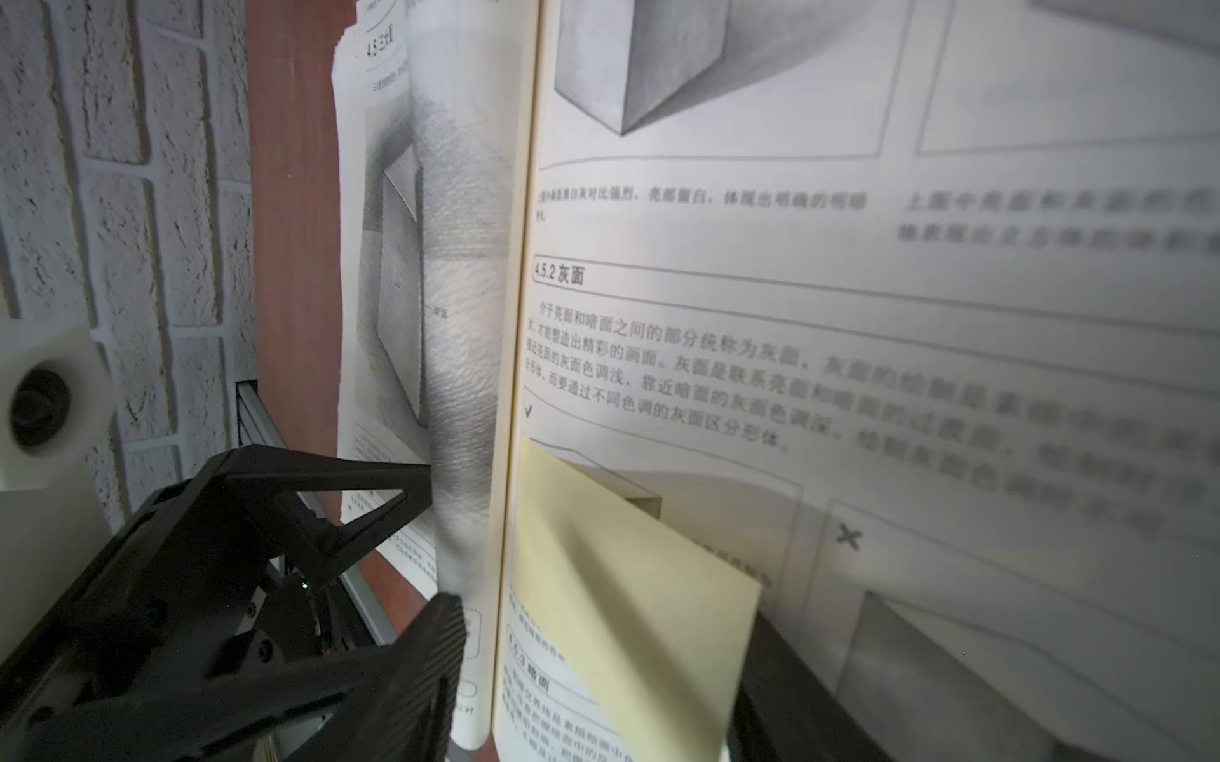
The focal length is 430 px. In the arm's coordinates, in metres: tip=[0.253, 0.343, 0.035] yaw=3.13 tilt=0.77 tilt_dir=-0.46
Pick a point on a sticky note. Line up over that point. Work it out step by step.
Sticky note: pixel (586, 564)
Spot straight below the gripper: (618, 597)
Error right in the picture ≈ -0.012 m
Error up in the picture ≈ 0.002 m
Picture right, in the arm's axes = (cos(yaw), sin(yaw)) = (cos(3.13), sin(3.13)) = (-1.000, 0.012)
Picture up, in the arm's axes = (-sin(yaw), cos(yaw)) = (-0.012, -1.000)
Move = error right * picture right + error up * picture up = -0.012 * (-1.000, 0.012) + 0.002 * (-0.012, -1.000) = (0.012, -0.002) m
New position = tip + move = (0.253, 0.343) + (0.012, -0.002) = (0.265, 0.341) m
Length of the move = sqrt(0.012^2 + (-0.002)^2) = 0.012 m
Lined up before the move (within 0.02 m)? 0.012 < 0.02, so yes
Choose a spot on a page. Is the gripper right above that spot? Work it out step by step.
Page: pixel (870, 308)
Spot straight below the gripper: (618, 597)
Error right in the picture ≈ 0.043 m
Error up in the picture ≈ 0.065 m
Picture right, in the arm's axes = (cos(yaw), sin(yaw)) = (cos(3.13), sin(3.13)) = (-1.000, 0.012)
Picture up, in the arm's axes = (-sin(yaw), cos(yaw)) = (-0.012, -1.000)
Move = error right * picture right + error up * picture up = 0.043 * (-1.000, 0.012) + 0.065 * (-0.012, -1.000) = (-0.044, -0.064) m
New position = tip + move = (0.253, 0.343) + (-0.044, -0.064) = (0.209, 0.279) m
Length of the move = sqrt((-0.044)^2 + (-0.064)^2) = 0.078 m
Lined up (within 0.02 m)? 0.078 >= 0.02, so no
